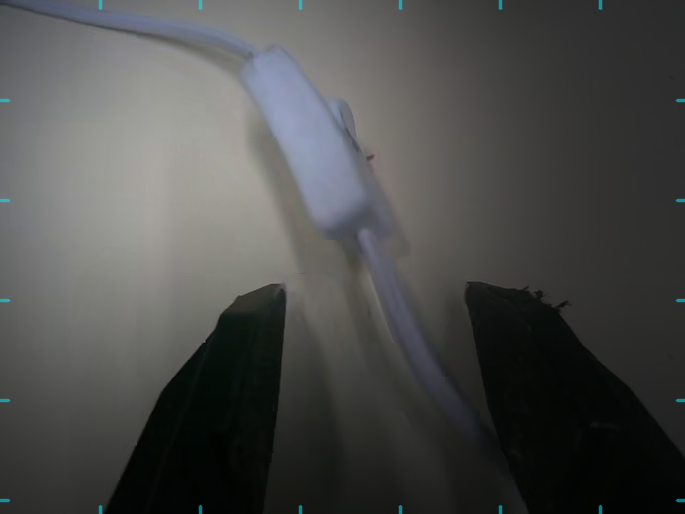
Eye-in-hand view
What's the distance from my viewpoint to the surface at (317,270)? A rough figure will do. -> 5 inches
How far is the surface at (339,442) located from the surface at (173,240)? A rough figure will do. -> 3 inches
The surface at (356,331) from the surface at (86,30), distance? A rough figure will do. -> 6 inches
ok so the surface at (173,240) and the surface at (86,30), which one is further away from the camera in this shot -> the surface at (86,30)
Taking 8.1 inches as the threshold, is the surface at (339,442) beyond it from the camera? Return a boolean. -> false
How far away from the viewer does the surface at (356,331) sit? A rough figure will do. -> 4 inches
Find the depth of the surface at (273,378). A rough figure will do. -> 3 inches
